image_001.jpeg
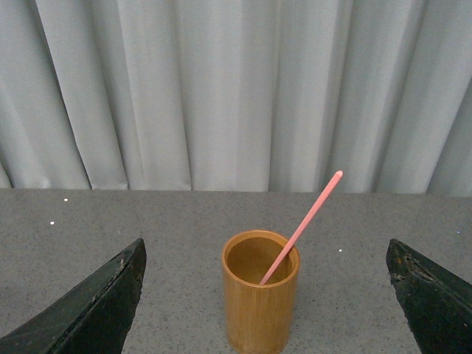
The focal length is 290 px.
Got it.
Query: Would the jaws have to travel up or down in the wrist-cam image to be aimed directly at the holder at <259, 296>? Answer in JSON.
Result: {"result": "down"}
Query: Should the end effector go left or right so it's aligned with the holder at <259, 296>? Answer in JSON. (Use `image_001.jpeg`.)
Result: {"result": "right"}
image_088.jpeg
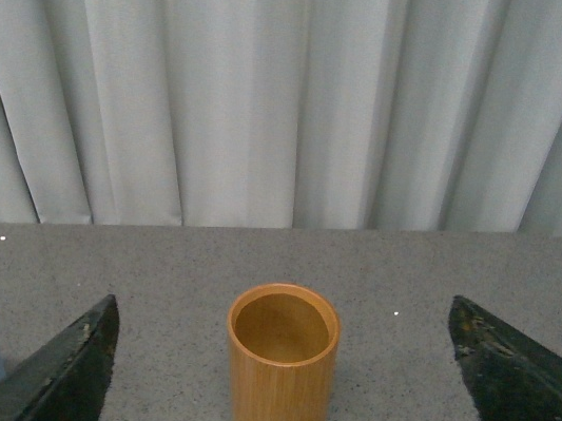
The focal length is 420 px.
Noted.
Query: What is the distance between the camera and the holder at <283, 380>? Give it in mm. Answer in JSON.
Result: {"result_mm": 283}
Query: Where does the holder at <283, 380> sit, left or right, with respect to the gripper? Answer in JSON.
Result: {"result": "right"}
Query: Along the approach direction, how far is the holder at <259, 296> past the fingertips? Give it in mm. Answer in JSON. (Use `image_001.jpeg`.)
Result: {"result_mm": 115}
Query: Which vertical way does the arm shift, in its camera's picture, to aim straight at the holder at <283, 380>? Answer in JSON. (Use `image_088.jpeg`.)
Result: {"result": "down"}
